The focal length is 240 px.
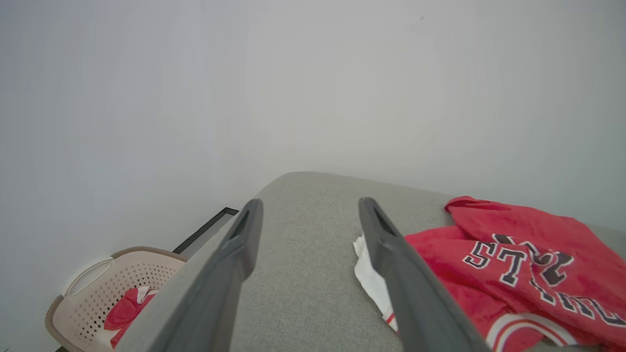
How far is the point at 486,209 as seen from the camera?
1.191 feet

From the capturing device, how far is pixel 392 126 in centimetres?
61.6

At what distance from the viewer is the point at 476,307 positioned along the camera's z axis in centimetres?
23.0

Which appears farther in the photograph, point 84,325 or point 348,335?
point 84,325

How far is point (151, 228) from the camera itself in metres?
0.68

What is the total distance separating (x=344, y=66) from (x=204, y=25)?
16.32 inches

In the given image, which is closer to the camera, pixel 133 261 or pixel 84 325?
pixel 84 325

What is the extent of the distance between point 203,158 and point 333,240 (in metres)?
0.63

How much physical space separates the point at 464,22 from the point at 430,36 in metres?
0.07

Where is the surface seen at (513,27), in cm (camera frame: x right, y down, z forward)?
(40.9, -29.2, 46.4)

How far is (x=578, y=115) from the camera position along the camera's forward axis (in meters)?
0.49

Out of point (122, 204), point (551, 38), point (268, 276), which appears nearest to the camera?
point (268, 276)

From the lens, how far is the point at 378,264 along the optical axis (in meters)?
0.08

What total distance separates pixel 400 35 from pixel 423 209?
383 mm

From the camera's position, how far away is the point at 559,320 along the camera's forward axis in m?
0.21

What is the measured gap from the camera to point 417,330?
0.06 meters

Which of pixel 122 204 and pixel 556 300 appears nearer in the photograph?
pixel 556 300

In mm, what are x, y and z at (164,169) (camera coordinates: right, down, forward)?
(-419, -4, 677)

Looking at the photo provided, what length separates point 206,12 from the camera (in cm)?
64.1

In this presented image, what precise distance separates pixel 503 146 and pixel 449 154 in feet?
0.39

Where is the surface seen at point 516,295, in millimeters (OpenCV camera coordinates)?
(196, 120, 221)

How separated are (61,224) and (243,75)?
1.781ft

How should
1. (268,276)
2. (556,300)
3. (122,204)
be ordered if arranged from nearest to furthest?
(556,300) < (268,276) < (122,204)
